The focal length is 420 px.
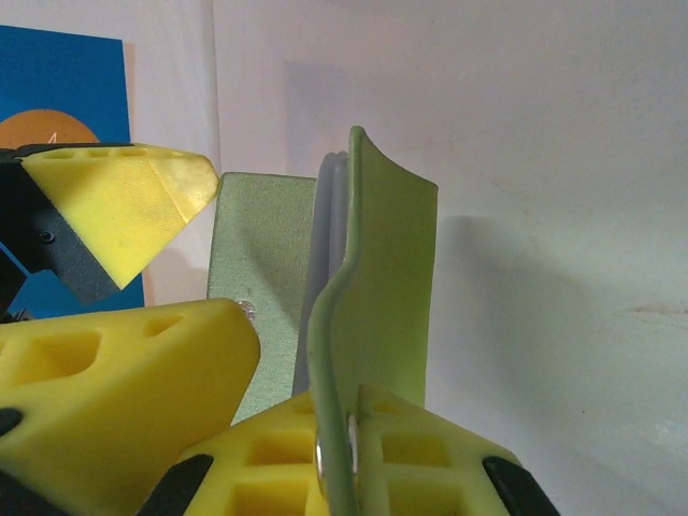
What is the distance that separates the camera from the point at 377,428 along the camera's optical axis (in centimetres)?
7.3

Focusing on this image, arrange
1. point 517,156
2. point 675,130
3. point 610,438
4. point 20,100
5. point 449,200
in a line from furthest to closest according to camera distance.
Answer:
point 20,100
point 449,200
point 517,156
point 610,438
point 675,130

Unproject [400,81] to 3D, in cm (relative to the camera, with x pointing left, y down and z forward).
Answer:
(-2.8, -8.5, 20.3)

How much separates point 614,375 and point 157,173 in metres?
0.162

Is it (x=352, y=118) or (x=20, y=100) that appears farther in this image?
(x=20, y=100)

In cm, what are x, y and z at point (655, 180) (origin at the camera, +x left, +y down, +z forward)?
(-7.9, -2.0, 10.5)

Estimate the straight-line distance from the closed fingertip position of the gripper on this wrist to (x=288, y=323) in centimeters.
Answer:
5.4

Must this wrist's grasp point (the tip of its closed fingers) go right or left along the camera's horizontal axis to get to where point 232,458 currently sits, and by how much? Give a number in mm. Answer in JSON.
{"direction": "left", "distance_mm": 18}

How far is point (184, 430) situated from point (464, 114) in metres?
0.148

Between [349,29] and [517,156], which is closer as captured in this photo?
[517,156]

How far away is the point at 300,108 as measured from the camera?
32.9 centimetres

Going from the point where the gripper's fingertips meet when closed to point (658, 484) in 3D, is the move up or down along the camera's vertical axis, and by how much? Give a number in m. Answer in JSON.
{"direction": "down", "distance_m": 0.025}

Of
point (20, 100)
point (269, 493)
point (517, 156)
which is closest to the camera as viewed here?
point (269, 493)

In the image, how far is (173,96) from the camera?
663 millimetres

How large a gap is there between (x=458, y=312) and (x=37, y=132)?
26.05 inches

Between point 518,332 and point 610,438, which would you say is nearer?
point 610,438

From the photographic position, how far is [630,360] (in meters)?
0.114

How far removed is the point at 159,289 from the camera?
26.90 inches

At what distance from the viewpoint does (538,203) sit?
0.137m

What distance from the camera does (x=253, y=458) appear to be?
0.067 m

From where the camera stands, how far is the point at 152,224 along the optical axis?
163mm

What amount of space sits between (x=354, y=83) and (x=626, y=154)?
0.555ft

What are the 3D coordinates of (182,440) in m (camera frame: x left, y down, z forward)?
(0.025, 0.029, 0.066)

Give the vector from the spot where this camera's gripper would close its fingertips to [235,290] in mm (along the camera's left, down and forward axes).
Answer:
(38, -22, 52)

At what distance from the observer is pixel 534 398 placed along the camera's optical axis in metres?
0.144

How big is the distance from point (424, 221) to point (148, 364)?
0.338 ft

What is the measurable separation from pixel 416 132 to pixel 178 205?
10.9cm
